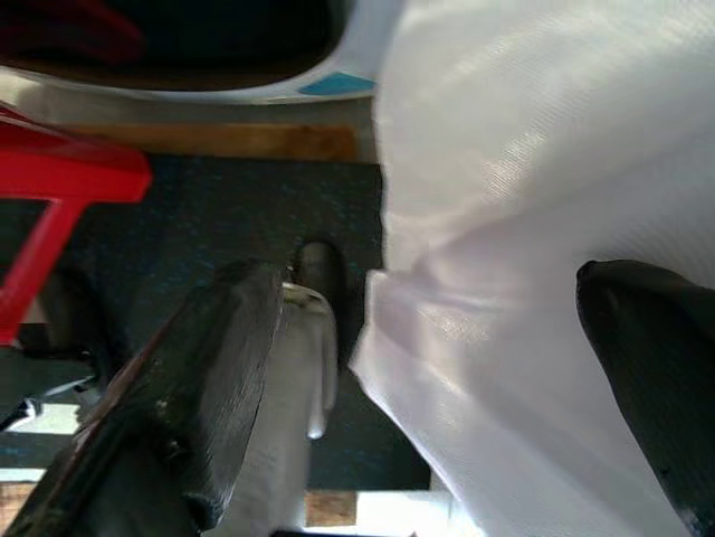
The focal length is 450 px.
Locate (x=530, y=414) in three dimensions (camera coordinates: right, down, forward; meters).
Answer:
(0.043, 0.037, 0.111)

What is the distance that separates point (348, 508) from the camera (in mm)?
748

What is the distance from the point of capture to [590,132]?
95 millimetres

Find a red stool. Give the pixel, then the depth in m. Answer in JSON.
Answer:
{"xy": [67, 179], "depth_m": 0.505}

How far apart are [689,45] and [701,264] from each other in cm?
4.1

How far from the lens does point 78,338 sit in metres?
0.61

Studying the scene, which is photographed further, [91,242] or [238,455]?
[91,242]

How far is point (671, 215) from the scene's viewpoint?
87 millimetres

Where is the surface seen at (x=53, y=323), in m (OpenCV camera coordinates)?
(-0.418, 0.081, 0.614)

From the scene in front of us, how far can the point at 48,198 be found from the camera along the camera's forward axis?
0.49 metres

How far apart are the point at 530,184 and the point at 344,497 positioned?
754 mm

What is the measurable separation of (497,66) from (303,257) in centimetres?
52.4

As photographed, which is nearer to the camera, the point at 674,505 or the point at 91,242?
the point at 674,505

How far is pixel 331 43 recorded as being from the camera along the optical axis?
412 mm

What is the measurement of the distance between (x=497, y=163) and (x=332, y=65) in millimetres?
406

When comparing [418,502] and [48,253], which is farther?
[418,502]

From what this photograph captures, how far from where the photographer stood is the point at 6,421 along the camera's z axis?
46.7 cm

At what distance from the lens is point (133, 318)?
64.7cm
